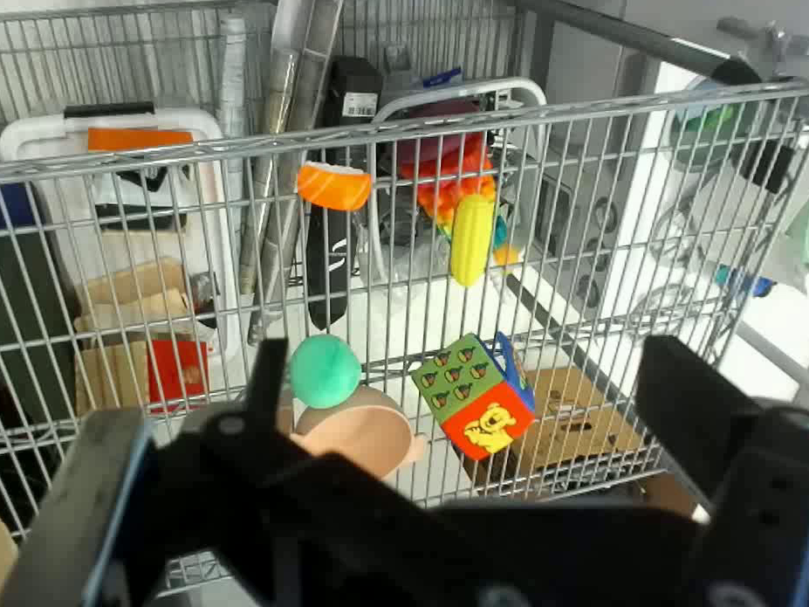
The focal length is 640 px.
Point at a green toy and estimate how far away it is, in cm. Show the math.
Position in the image: (324, 368)
Edges: (325, 334), (325, 408)
Apparent span = 408 - 334 = 74 px
Physical span ≈ 7.0 cm
Depth = focal length · physical span / apparent span = 640 · 7.0 / 74 = 60.5 cm
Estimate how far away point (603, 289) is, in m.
1.074
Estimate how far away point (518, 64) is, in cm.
114.2
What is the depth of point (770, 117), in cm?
64.8
